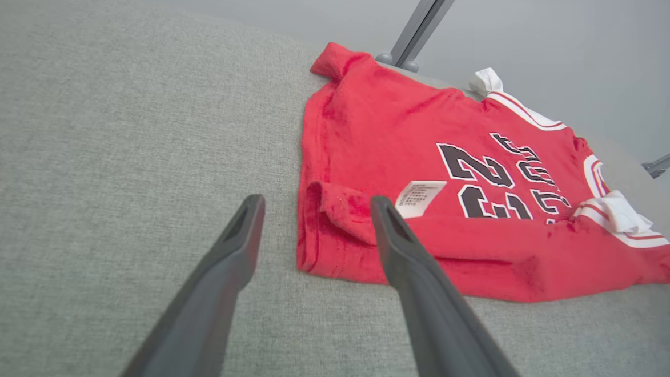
1. How far is the surface at (297,333) from where the picture was taken? Roughly is fine.
149 mm or so.
2. What's the distance from my viewpoint to the surface at (558,334)? Roughly is fine.
Close to 204 mm.
3. is the surface at (49,132) further away than 300 mm from cam
no
4. Work out how far the surface at (413,291) is from the camera's viewpoint. Roughly is fine.
It's roughly 71 mm from the lens.
